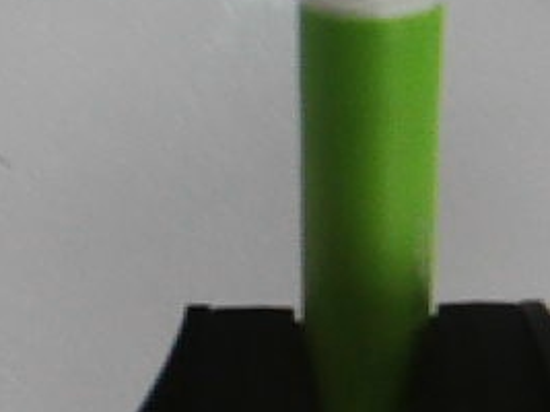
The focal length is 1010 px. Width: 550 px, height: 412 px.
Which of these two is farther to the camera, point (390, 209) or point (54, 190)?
point (54, 190)

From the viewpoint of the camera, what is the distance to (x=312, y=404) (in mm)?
108

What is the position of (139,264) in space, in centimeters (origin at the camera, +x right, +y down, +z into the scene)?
(-4.2, 1.8, 32.1)

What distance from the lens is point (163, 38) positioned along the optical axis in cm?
33.6

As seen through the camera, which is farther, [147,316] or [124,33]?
[124,33]

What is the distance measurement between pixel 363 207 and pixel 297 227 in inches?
8.53

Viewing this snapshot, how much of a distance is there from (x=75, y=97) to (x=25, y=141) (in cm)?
2.1

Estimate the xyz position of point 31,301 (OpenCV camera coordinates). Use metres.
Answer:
(-0.074, 0.029, 0.322)

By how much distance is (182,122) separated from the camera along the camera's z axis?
329mm

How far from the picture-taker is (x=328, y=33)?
96 millimetres

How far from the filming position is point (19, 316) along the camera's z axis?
322 millimetres

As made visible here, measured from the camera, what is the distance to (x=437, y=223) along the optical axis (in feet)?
1.031

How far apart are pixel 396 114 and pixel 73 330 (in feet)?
0.778

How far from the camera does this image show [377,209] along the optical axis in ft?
0.334

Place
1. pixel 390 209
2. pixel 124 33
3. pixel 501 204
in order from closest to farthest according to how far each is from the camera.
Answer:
pixel 390 209 < pixel 501 204 < pixel 124 33

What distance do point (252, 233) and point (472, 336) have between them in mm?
213

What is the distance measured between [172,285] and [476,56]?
12.1cm

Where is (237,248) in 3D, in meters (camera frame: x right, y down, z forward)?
(-0.011, 0.013, 0.319)

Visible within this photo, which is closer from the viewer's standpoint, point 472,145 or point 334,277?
point 334,277

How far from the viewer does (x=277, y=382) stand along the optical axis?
0.101m

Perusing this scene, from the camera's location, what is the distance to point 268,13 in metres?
0.334

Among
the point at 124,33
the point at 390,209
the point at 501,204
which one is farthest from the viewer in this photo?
the point at 124,33

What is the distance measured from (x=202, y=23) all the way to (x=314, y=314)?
0.784ft
